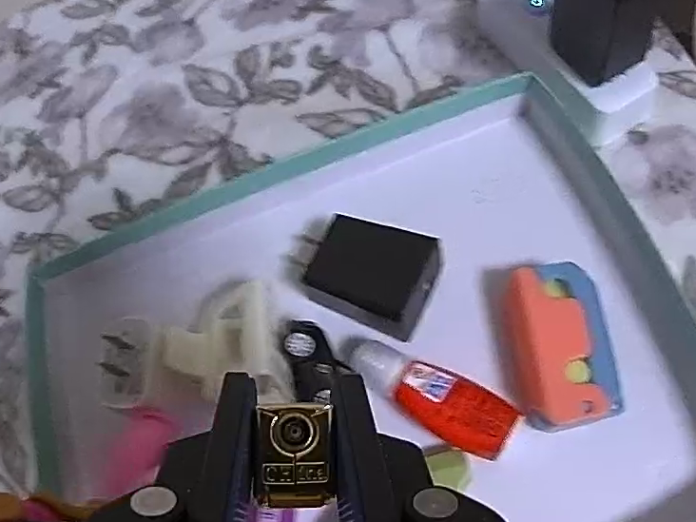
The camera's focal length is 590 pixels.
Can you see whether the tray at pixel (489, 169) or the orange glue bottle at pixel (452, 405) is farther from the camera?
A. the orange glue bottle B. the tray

B

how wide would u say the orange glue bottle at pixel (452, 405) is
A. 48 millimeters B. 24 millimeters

B

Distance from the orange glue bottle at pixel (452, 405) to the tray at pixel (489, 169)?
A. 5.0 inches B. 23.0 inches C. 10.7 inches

A

